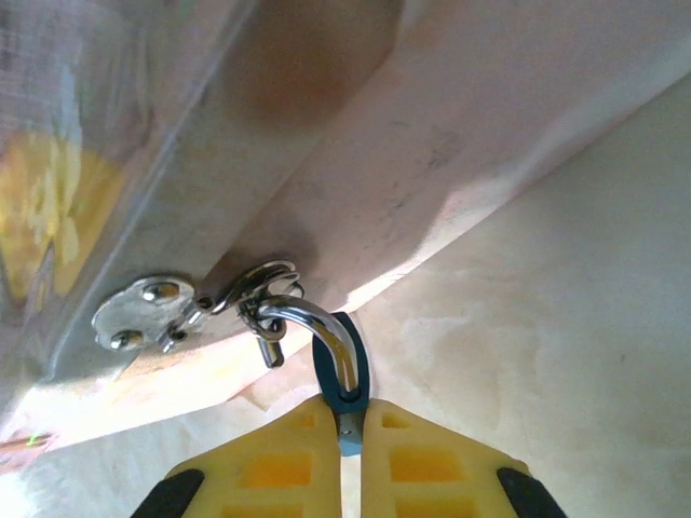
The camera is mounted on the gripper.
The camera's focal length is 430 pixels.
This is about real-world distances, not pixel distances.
What's the as-the-crow-flies distance from point (406, 240) to point (473, 326)? Use a full sentence.
=> In the real scene, point (406, 240) and point (473, 326) are separated by 3 cm, point to point.
What's the as-the-crow-flies distance from point (431, 433) to point (44, 307)? Use a full sentence.
=> In the real scene, point (431, 433) and point (44, 307) are separated by 7 cm, point to point.
What's the as-the-crow-flies distance from point (482, 440) to point (572, 423)? Use a full sentence.
=> In the real scene, point (482, 440) and point (572, 423) are separated by 2 cm, point to point.
camera to point (482, 440) distance pls
Use a full sentence.
=> The z-distance from the camera to point (482, 440) is 11 cm.
So how far away from us is point (431, 433) in this picture? Use a full sentence.
=> The depth at point (431, 433) is 8 cm.
Let me know the depth of point (473, 326). Use a full sentence.
=> The distance between the lens and point (473, 326) is 11 cm.
How far is point (406, 240) from where the picture was taken? Use a full sentence.
=> The estimated depth of point (406, 240) from the camera is 10 cm.
If I'm looking through this camera, how far away is point (572, 423)? Use a full sentence.
=> Point (572, 423) appears at a camera distance of 10 cm.
